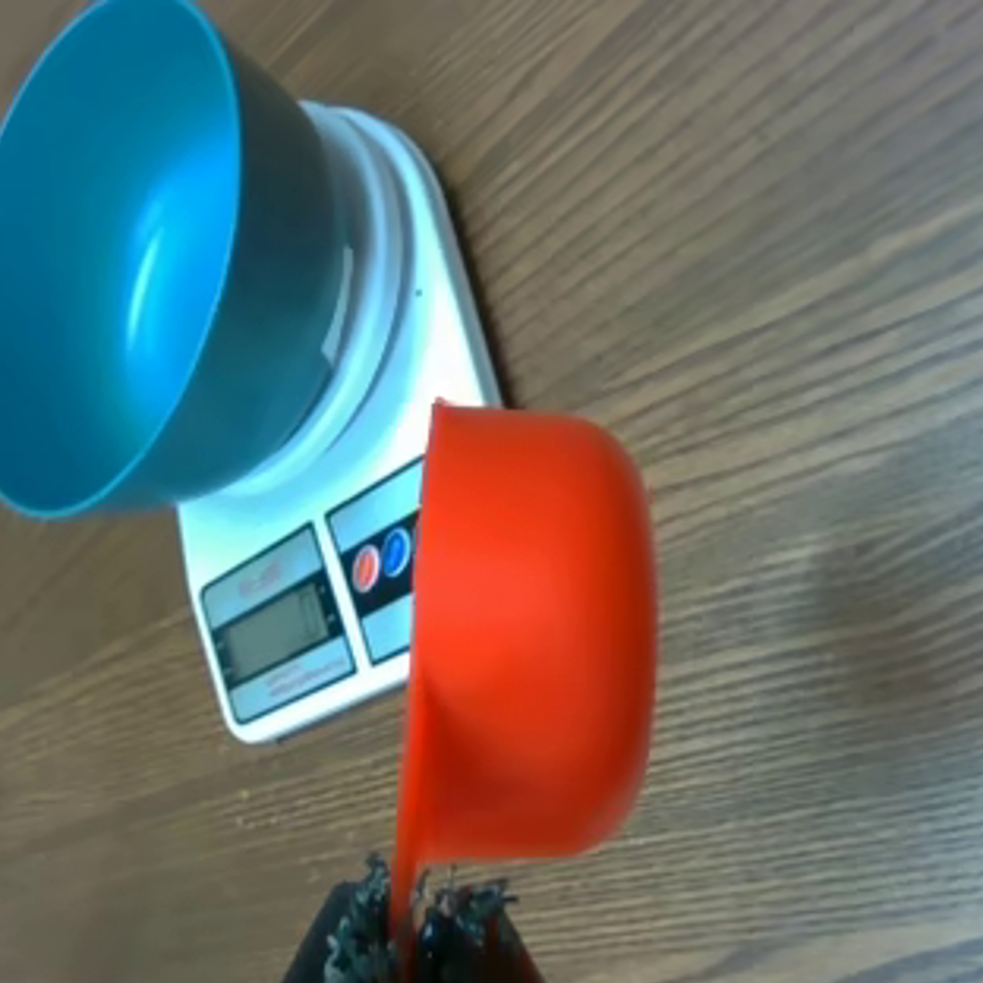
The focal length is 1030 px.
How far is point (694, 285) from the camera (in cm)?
29.5
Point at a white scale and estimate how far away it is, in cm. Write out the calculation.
Position in the image: (297, 540)
Edges: (252, 742), (428, 167)
Size in pixels = √((428 − 252)² + (742 − 167)²) = 601 px
True size ≈ 21.2 cm
Distance from the camera = focal length × true size ÷ size in pixels = 1030 × 21.2 ÷ 601 = 36.3 cm
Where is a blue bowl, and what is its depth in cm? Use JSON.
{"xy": [149, 269], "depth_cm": 39.7}
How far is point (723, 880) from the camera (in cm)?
27.2
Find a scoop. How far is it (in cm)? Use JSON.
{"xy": [562, 625], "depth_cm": 9.6}
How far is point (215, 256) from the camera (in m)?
0.38
